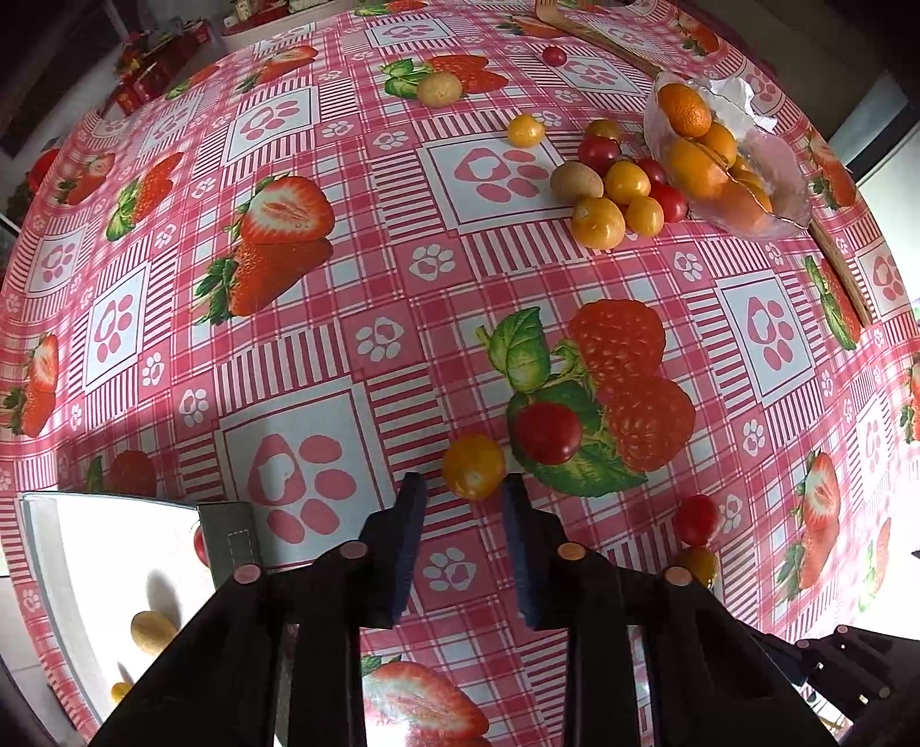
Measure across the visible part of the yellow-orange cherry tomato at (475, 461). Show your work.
Physical size ~ 2.3 cm
Endpoints: (454, 494), (491, 439)
Size in the image = sqrt((491 - 454)**2 + (494 - 439)**2) = 66 px
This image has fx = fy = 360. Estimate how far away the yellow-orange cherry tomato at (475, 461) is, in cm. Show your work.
Distance from the camera = focal length * physical size / size in the image = 360 * 2.3 / 66 = 12.5 cm
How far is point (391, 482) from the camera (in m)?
0.127
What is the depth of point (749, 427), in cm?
13.4
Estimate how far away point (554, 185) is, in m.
0.144
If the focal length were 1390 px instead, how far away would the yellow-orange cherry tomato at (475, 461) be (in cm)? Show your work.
Distance from the camera = focal length * physical size / size in the image = 1390 * 2.3 / 66 = 48.4 cm
